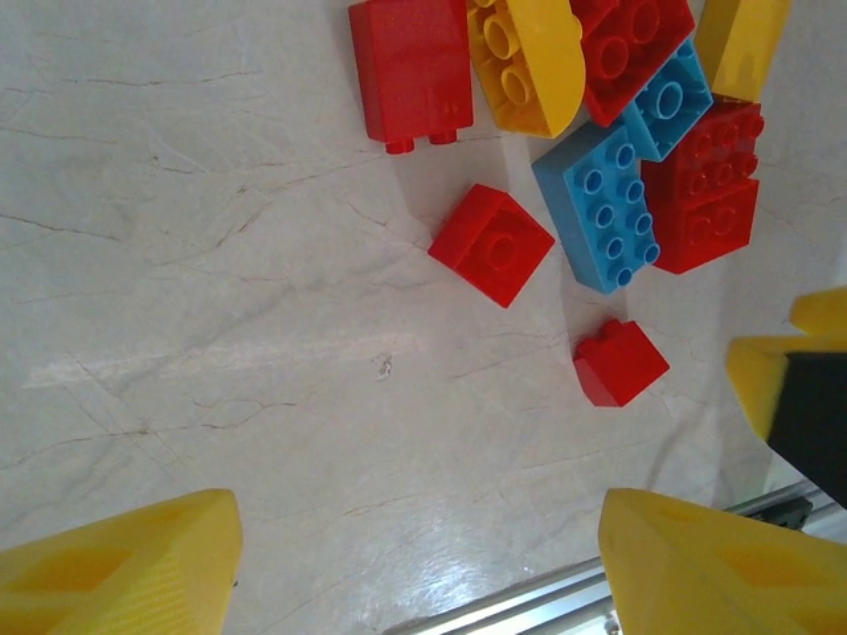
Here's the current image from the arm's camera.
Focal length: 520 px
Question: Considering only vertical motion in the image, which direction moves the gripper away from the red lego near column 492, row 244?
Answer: Down

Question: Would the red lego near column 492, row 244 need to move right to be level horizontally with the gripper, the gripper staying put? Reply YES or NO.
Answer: NO

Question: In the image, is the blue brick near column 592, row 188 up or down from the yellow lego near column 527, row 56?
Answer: Down

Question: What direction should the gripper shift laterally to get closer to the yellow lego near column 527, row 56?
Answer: Right

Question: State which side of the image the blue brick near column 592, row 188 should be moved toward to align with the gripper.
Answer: Left

